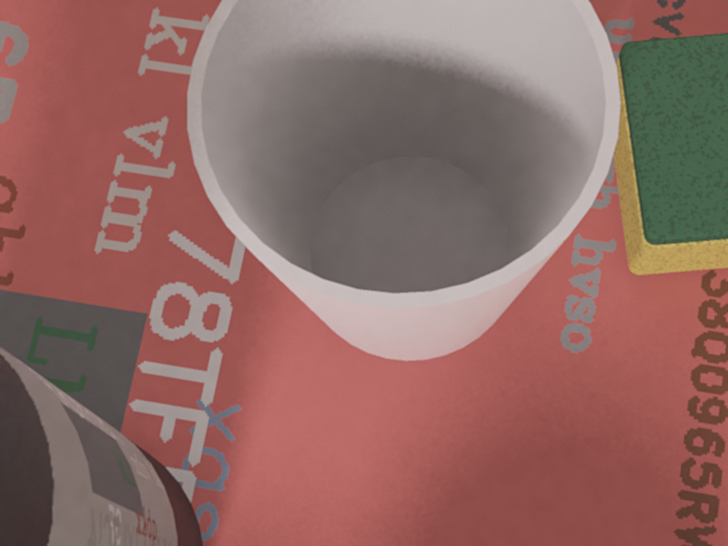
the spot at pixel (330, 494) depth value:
364 millimeters.
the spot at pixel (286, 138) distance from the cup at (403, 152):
55 millimeters.
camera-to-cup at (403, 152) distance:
384 millimeters.
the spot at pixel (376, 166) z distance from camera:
386 millimeters.
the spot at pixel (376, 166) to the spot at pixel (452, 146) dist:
25 millimeters.
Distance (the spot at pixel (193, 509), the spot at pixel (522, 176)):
129 millimeters.
